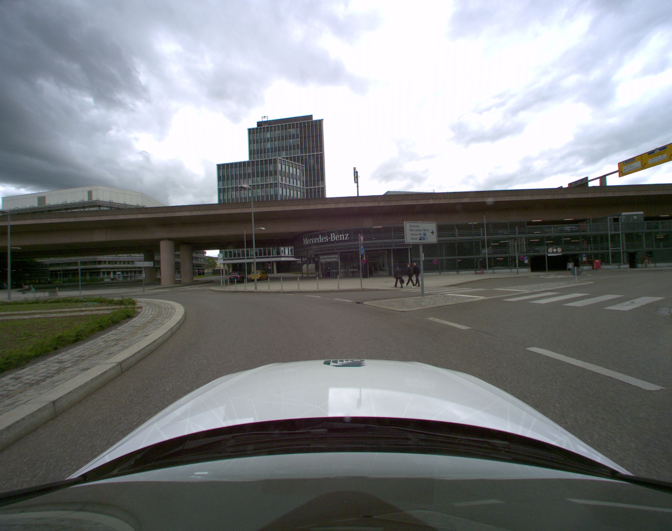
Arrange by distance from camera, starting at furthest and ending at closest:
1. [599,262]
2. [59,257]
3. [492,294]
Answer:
[59,257] > [599,262] > [492,294]

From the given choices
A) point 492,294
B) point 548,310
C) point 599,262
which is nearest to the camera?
point 548,310

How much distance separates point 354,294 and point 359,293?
0.38m

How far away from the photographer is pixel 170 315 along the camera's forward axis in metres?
7.86

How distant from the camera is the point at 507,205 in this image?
1543 inches

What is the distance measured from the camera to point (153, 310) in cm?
964

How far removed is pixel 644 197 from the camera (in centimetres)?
3826

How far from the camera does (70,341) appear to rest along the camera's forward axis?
16.1ft

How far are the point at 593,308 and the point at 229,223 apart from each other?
141 feet

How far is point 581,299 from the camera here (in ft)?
30.7

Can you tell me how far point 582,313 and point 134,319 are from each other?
506 inches

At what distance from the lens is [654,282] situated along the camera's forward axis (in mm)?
14017

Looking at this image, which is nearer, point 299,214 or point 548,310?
point 548,310

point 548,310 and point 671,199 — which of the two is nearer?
point 548,310

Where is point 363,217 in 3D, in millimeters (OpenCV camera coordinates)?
(3600, -7331, 40415)

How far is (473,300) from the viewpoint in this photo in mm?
10390

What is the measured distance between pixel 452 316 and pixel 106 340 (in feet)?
27.6

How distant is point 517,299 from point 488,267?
1076 inches

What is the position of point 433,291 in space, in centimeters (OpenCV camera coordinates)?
(542, 160, 1470)

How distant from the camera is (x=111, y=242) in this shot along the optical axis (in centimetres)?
4373

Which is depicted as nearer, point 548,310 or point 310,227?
point 548,310

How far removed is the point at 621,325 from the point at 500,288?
30.0 feet

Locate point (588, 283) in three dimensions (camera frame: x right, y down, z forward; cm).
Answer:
(1539, 118, 1558)
